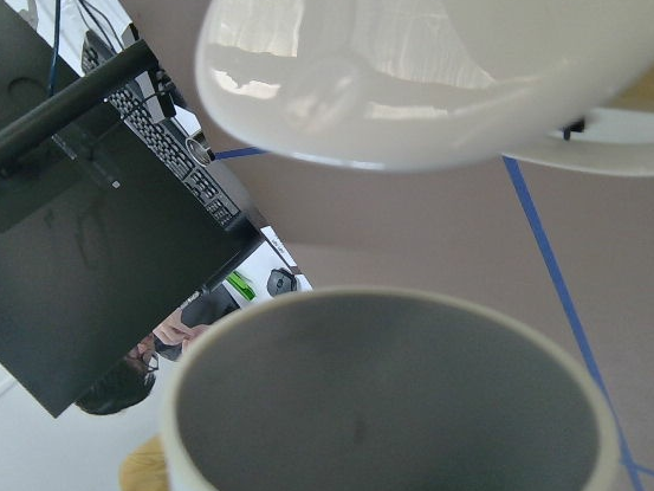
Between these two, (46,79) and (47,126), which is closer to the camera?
(47,126)

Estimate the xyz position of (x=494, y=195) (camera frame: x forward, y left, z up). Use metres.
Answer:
(0.425, -0.130, 0.039)

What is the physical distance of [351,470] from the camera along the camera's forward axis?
0.475 feet

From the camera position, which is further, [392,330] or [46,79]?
[46,79]

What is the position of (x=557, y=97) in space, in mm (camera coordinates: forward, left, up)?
(148, -62, 40)

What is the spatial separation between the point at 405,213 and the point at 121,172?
1.357 feet

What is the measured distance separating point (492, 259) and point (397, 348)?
0.362m

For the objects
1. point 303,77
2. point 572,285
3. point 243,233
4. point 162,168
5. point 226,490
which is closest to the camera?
point 226,490

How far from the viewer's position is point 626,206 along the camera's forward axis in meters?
0.354

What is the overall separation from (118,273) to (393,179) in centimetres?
40.0

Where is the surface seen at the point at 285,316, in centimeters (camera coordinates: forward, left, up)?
(13.8, 1.0, -1.8)

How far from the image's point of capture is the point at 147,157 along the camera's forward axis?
74.9cm

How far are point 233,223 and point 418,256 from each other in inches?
17.98

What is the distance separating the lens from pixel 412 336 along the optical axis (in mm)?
141

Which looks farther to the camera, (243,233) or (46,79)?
(243,233)

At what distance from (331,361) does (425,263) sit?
0.424 metres

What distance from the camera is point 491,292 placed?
513mm

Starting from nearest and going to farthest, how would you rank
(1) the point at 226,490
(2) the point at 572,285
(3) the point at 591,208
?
(1) the point at 226,490 < (3) the point at 591,208 < (2) the point at 572,285

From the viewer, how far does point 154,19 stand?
57.1 cm

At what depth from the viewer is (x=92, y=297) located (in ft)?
2.236

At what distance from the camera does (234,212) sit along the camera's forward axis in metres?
0.960

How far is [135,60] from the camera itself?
0.667m

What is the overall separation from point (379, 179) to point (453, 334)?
0.379m
